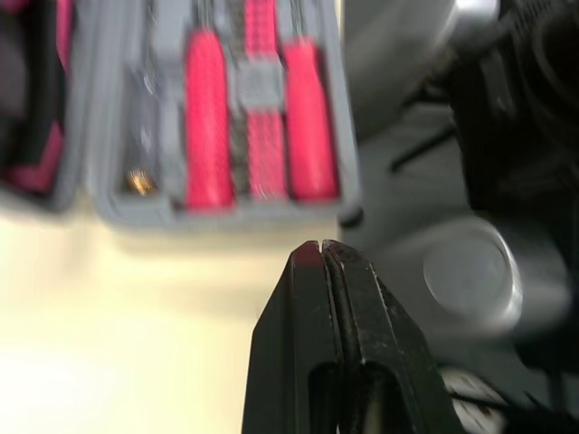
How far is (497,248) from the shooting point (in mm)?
253

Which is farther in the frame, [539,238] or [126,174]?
[539,238]

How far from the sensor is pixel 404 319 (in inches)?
2.54

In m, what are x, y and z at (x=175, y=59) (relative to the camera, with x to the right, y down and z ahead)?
(-0.063, -0.087, 0.191)

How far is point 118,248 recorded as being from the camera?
167 millimetres

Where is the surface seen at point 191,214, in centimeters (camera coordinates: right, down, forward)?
(-4.5, -0.2, 16.0)

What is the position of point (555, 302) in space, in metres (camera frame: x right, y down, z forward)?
(0.183, 0.058, 0.245)

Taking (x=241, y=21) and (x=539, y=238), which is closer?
(x=241, y=21)

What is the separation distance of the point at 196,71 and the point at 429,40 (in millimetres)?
246

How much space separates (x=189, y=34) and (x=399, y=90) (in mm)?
256

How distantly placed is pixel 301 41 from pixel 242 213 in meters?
0.10

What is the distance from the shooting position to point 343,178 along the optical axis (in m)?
0.16

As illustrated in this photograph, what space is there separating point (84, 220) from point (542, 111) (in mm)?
295

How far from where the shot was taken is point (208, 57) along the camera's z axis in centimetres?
18.0

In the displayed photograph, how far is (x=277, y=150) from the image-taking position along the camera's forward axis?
171 millimetres

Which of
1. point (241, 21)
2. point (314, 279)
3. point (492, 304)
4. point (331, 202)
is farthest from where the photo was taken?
point (492, 304)

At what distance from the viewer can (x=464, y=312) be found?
0.26m

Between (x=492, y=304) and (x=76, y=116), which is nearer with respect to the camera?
(x=76, y=116)

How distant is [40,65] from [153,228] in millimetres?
102

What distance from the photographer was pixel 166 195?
168 mm

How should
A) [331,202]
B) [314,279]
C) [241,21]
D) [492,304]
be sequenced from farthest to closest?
[492,304]
[241,21]
[331,202]
[314,279]

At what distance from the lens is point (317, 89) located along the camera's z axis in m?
0.17

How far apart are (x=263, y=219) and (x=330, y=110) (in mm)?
63
